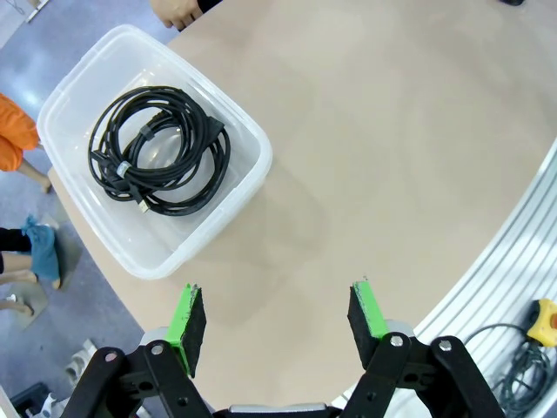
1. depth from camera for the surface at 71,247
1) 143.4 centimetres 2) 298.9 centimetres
1)
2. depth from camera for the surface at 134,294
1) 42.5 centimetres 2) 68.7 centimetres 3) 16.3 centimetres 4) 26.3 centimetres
1)
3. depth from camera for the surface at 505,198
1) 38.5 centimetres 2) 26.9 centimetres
1)
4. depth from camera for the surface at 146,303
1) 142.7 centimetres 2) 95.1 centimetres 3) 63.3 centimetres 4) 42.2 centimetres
4)
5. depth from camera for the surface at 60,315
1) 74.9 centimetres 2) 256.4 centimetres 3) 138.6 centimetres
3)
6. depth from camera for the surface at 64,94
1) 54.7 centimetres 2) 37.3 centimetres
2)
